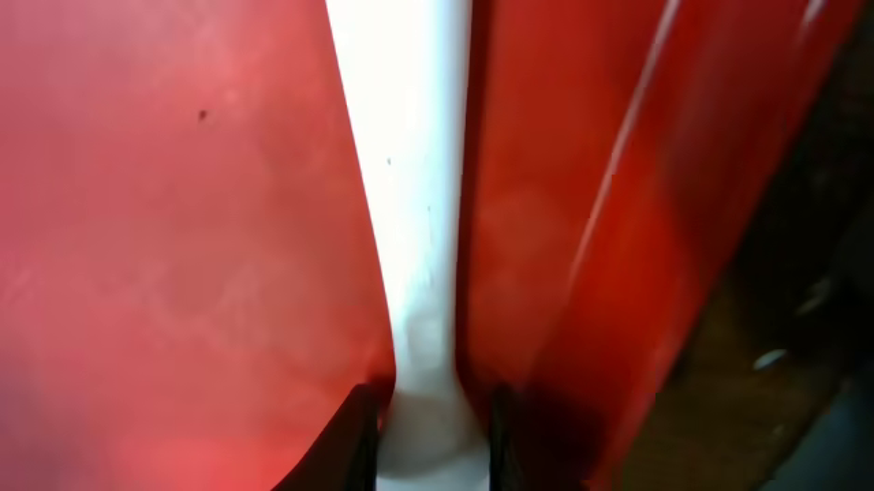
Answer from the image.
Input: depth of the white handle at pixel (x=411, y=205)
A. 7.3 centimeters B. 5.2 centimeters C. 3.7 centimeters D. 10.2 centimeters
Output: A
Input: For alignment with the white handle at pixel (x=411, y=205), how much vertical motion in the tool frame does the gripper need?
A. down: 4.7 centimeters B. up: 4.7 centimeters
Output: B
Input: Relative to the gripper, how far over to the left or right is the white handle at pixel (x=411, y=205)?
Output: Left: 0.3 centimeters.
